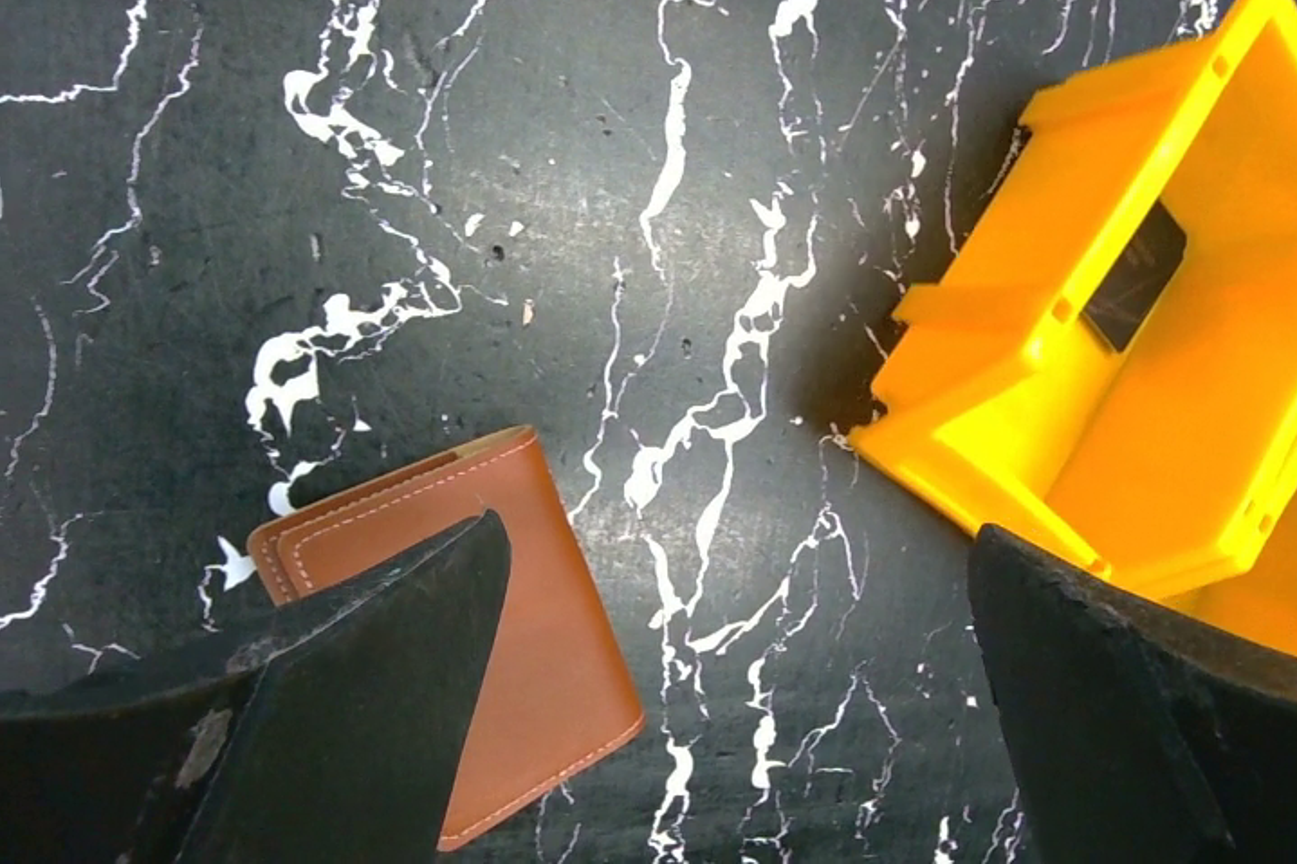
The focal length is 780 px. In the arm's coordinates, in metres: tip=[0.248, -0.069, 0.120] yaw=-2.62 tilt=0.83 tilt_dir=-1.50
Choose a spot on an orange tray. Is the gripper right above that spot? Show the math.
Orange tray: at (967, 359)
Spot straight below the gripper: (591, 448)
Gap right in the picture ≈ 0.102 m
Gap up in the picture ≈ 0.028 m
Picture right, in the arm's axes = (cos(yaw), sin(yaw)) = (cos(-2.62), sin(-2.62)) = (-0.867, -0.498)
Picture up, in the arm's axes = (-sin(yaw), cos(yaw)) = (0.498, -0.867)
Move = gap right × picture right + gap up × picture up = 0.102 × (-0.867, -0.498) + 0.028 × (0.498, -0.867) = (-0.074, -0.075) m
Target = tip + move = (0.248, -0.069) + (-0.074, -0.075) = (0.174, -0.144) m
Distance to move = √((-0.074)² + (-0.075)²) = 0.105 m
Lined up (within 0.02 m)? 0.105 ≥ 0.02, so no
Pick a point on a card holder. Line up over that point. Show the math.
Card holder: at (536, 630)
Spot straight below the gripper: (591, 448)
Gap right in the picture ≈ -0.023 m
Gap up in the picture ≈ -0.049 m
Picture right, in the arm's axes = (cos(yaw), sin(yaw)) = (cos(-2.62), sin(-2.62)) = (-0.867, -0.498)
Picture up, in the arm's axes = (-sin(yaw), cos(yaw)) = (0.498, -0.867)
Move = gap right × picture right + gap up × picture up = -0.023 × (-0.867, -0.498) + (-0.049) × (0.498, -0.867) = (-0.004, 0.054) m
Target = tip + move = (0.248, -0.069) + (-0.004, 0.054) = (0.244, -0.015) m
Distance to move = √((-0.004)² + 0.054²) = 0.054 m
Lined up already (within 0.02 m)? 0.054 ≥ 0.02, so no
